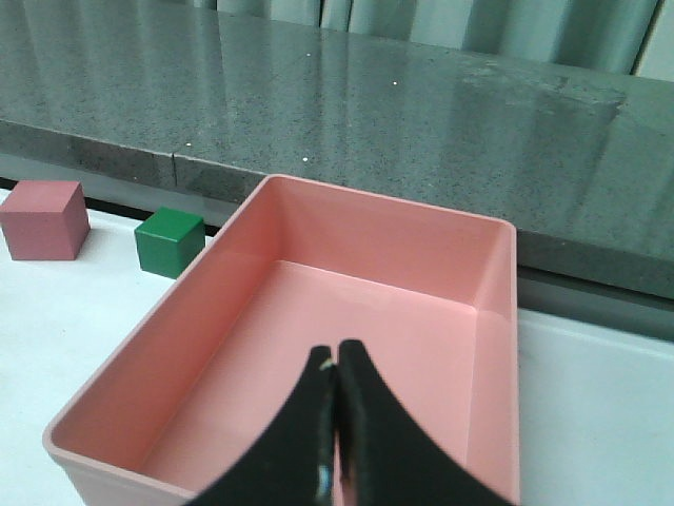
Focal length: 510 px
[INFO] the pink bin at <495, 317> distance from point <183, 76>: 548 millimeters.
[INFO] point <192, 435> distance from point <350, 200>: 239 millimeters.
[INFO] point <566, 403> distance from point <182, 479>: 304 millimeters.
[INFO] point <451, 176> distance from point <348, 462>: 482 millimeters.
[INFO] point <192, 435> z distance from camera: 367 millimeters.
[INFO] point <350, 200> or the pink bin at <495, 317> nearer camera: The pink bin at <495, 317>.
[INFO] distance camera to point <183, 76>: 726 millimeters.
